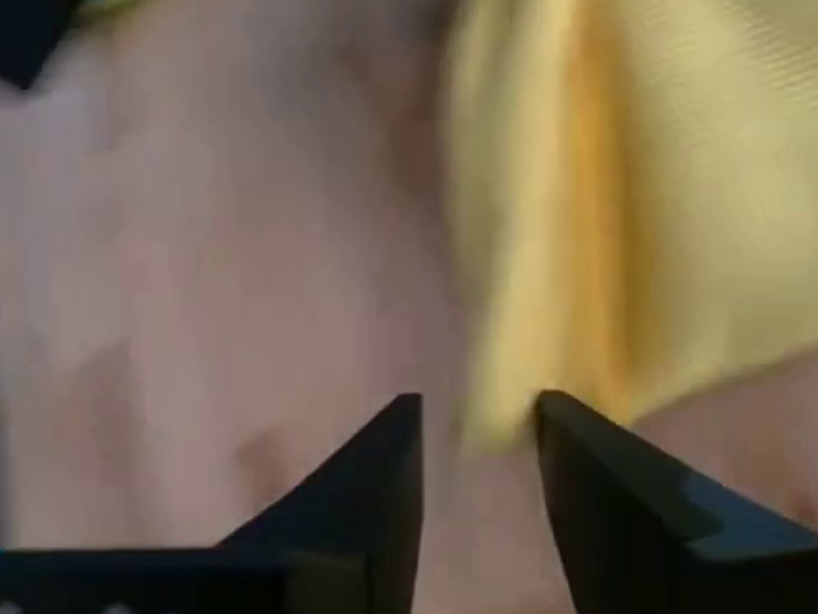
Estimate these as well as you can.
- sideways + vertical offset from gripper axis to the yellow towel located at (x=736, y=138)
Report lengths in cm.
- 4.6 centimetres to the right / 4.6 centimetres up
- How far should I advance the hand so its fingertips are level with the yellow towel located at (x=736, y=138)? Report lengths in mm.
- approx. 19 millimetres
